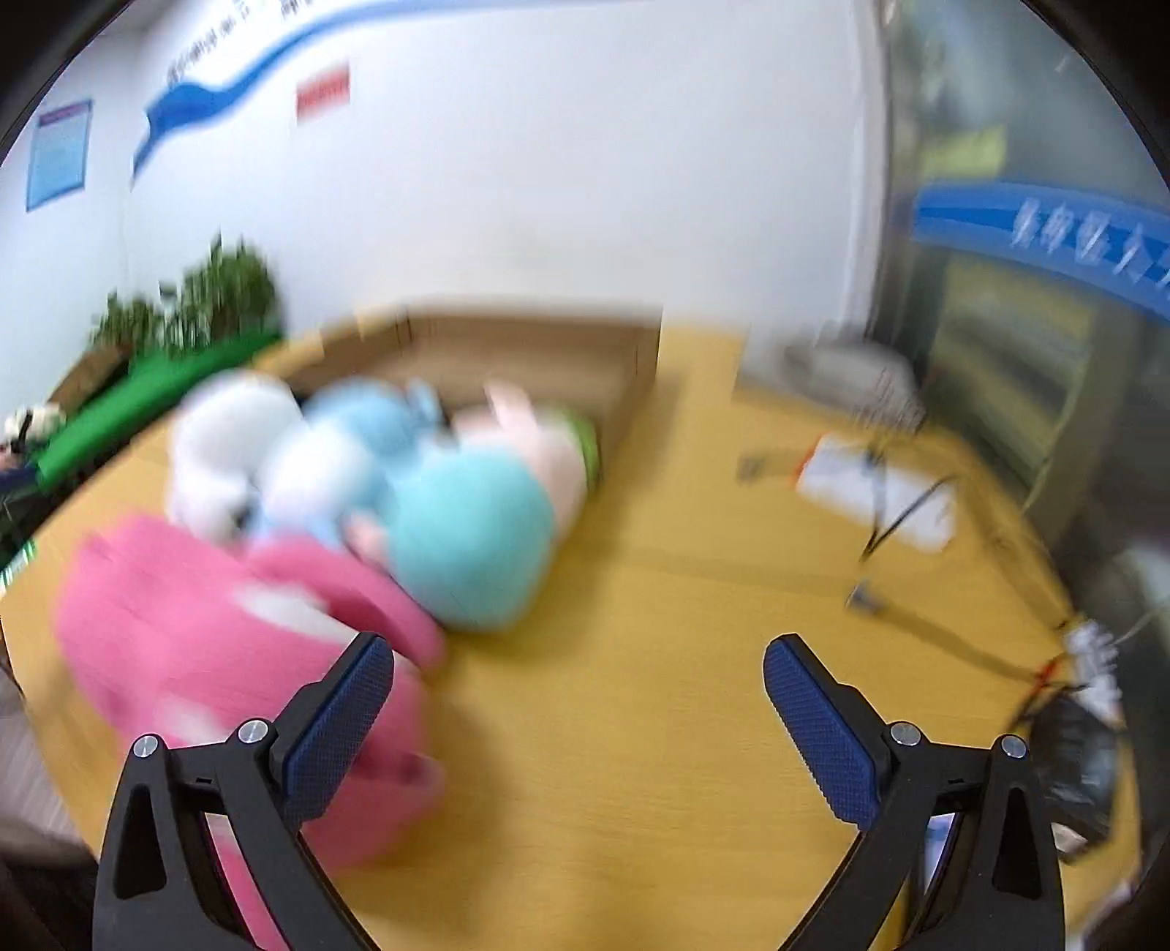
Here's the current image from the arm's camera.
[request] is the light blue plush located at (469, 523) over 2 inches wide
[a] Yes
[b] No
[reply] [a] Yes
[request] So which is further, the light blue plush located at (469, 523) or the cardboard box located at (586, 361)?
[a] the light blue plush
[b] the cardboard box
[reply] [b] the cardboard box
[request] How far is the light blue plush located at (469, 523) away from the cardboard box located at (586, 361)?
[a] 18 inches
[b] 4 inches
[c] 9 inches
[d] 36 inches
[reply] [a] 18 inches
